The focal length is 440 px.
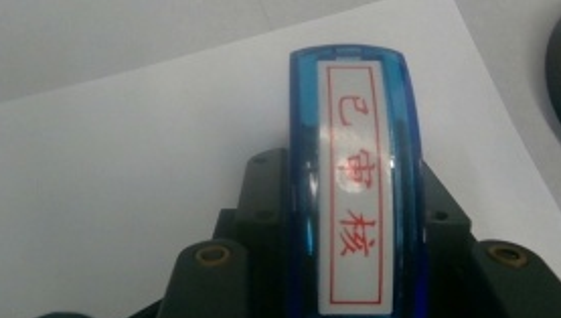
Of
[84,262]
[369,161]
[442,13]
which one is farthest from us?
[442,13]

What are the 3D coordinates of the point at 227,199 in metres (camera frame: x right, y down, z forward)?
(-0.014, 0.011, 0.117)

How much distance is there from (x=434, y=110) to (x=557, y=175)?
0.126 ft

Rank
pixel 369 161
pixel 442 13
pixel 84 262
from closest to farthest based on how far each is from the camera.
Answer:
pixel 369 161
pixel 84 262
pixel 442 13

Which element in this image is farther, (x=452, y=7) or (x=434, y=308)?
(x=452, y=7)

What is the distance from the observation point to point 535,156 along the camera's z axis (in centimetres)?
12.1

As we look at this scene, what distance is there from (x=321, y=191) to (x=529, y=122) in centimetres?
8.7

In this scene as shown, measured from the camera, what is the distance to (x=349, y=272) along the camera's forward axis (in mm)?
67

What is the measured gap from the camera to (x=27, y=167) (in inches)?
4.67

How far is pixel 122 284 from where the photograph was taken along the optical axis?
111 mm

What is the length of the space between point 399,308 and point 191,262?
0.108 ft

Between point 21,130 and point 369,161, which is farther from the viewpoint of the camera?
point 21,130

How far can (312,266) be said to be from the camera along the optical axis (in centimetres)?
6.8

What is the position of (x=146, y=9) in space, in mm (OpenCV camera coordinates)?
(-40, -45, 132)

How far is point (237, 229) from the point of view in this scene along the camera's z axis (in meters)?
0.074

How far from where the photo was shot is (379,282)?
0.066 meters

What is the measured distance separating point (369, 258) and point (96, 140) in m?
0.086

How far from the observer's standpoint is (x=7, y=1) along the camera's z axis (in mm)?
132

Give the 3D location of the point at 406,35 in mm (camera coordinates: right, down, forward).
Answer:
(38, -37, 131)

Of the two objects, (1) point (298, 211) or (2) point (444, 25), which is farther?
(2) point (444, 25)

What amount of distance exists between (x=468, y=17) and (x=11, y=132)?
13.6 centimetres

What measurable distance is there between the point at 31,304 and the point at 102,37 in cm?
7.5

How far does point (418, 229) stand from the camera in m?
0.068
